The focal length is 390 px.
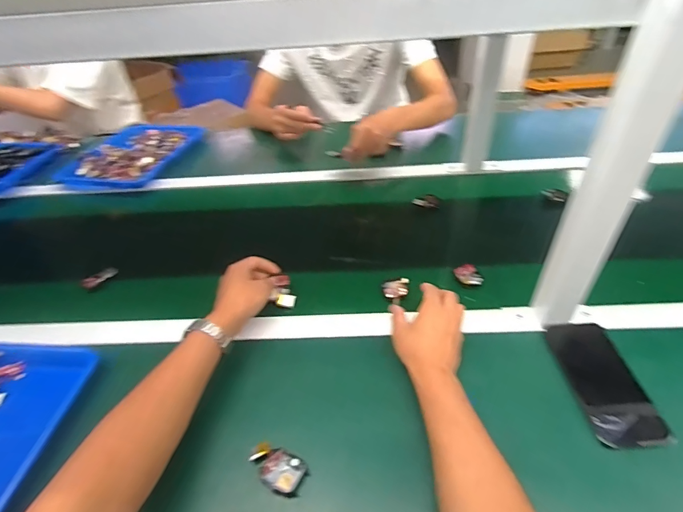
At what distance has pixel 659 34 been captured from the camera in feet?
1.017

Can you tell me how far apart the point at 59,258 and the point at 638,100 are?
1558 millimetres

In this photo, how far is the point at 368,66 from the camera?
3.452 ft

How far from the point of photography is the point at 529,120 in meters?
2.161

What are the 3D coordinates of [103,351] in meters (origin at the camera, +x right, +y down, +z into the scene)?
(-0.320, 0.129, 0.526)

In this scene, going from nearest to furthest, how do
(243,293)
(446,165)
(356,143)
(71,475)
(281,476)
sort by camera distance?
(71,475) < (281,476) < (243,293) < (356,143) < (446,165)

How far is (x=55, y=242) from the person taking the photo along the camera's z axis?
4.051ft

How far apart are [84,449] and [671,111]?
0.587 m

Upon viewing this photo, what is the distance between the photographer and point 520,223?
2.829 feet

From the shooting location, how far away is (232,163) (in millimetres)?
1057

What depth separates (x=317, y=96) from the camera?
3.761ft

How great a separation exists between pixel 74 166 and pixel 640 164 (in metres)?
1.120

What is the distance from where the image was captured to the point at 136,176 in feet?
2.964

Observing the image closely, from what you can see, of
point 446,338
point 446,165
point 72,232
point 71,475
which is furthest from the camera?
point 72,232

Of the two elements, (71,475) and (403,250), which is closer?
(71,475)

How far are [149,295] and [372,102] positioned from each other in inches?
31.66

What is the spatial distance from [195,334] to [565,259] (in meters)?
0.457

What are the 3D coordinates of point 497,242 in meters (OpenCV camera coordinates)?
(0.359, -0.031, 0.900)

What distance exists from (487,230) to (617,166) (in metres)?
0.525

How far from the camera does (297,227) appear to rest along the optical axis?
1010 mm

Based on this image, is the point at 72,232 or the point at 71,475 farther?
the point at 72,232

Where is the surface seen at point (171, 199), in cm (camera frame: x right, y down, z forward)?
(-43.3, -14.3, 99.4)
